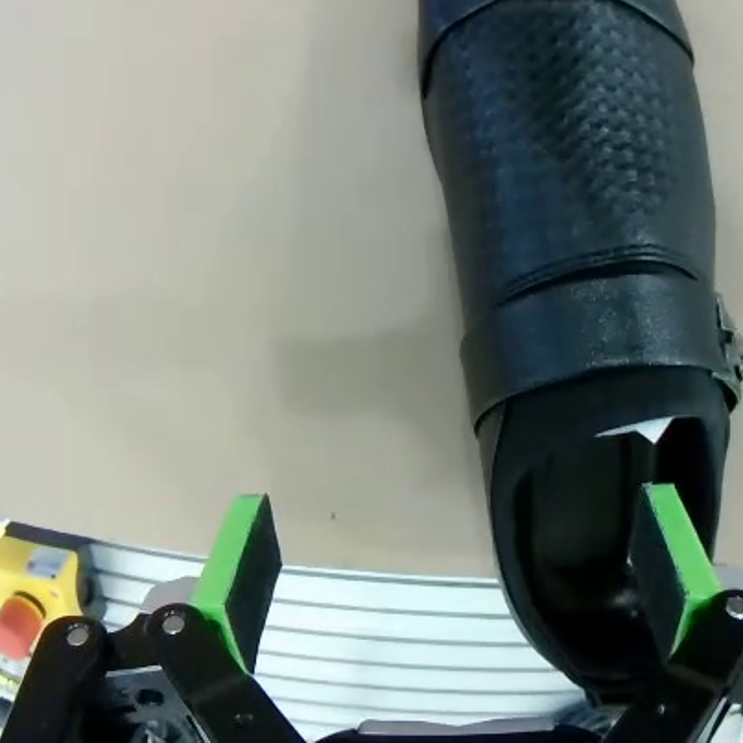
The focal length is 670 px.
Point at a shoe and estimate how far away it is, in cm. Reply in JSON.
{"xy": [603, 356], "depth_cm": 14.2}
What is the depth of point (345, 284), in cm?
23.4
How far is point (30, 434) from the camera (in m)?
0.255
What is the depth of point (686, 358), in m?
0.142
